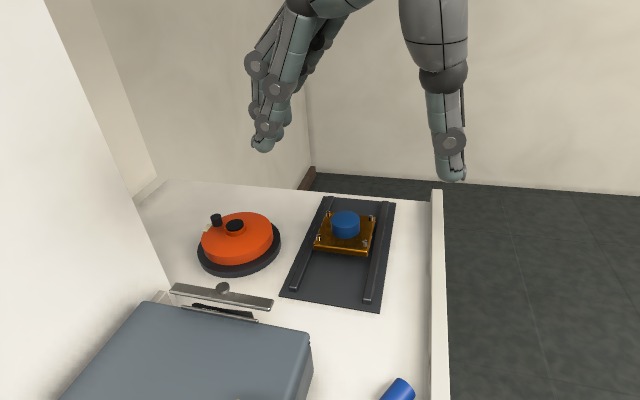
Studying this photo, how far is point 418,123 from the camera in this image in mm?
2255

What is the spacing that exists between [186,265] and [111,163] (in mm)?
253

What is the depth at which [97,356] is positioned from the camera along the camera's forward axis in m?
0.368

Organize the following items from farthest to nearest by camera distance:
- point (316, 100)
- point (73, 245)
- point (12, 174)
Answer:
point (316, 100)
point (73, 245)
point (12, 174)

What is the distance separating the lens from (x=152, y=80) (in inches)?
39.63

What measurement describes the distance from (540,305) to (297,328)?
150.2 centimetres

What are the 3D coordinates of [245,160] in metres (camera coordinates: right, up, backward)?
(-0.344, 0.183, -1.608)

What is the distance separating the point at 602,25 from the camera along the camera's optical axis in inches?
68.42

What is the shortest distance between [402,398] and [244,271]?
0.294 metres

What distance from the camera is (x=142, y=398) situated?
12.91 inches

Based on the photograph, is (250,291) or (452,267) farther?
(452,267)

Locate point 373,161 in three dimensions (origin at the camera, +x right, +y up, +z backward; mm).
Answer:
(383, 276, -2493)

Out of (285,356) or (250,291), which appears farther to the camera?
(250,291)

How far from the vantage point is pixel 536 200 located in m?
2.185

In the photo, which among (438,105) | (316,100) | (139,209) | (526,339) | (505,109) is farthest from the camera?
(316,100)

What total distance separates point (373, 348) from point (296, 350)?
125mm

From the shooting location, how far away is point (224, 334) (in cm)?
38.1

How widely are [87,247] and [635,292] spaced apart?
2.087 metres

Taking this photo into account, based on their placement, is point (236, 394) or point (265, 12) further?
point (265, 12)

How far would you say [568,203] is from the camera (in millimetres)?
2138

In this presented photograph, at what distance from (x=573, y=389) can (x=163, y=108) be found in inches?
66.59

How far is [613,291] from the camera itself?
157.9 centimetres

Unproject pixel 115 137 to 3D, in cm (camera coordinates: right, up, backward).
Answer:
(-40.3, 12.3, -68.5)
